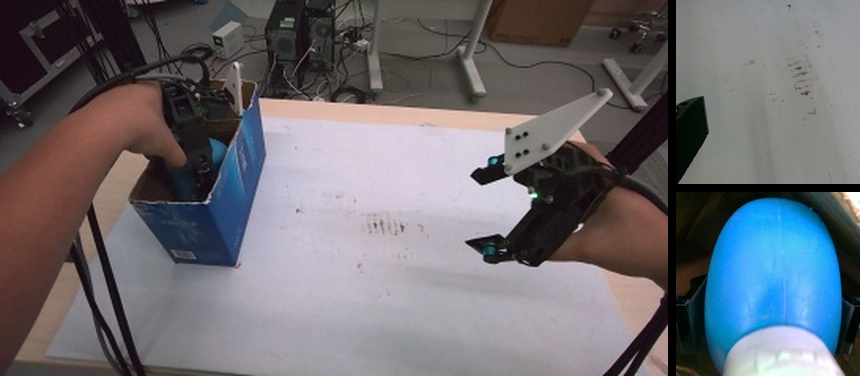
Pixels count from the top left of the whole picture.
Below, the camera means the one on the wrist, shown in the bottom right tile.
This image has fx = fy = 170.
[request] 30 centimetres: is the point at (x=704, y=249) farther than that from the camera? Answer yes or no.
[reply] no
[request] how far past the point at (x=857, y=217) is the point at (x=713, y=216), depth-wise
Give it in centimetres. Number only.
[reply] 13.7
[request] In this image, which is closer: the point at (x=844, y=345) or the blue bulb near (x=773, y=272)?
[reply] blue bulb near (x=773, y=272)
